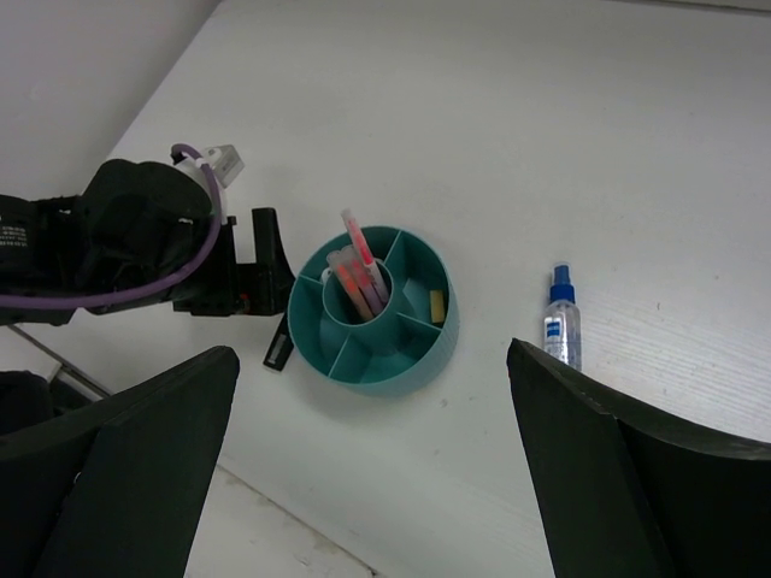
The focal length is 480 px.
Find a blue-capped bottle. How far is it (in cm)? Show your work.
Location: (563, 316)
Edge pixels: (545, 317), (580, 317)
Apparent size = 580 - 545 = 35 px
Physical size: about 3.1 cm
Distance from the camera = focal length * physical size / apparent size = 480 * 3.1 / 35 = 42.5 cm
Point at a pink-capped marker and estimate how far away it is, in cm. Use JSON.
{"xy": [357, 237], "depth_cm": 37.5}
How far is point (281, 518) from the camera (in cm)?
45.7
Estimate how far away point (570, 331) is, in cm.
42.5
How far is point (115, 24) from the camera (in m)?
0.703
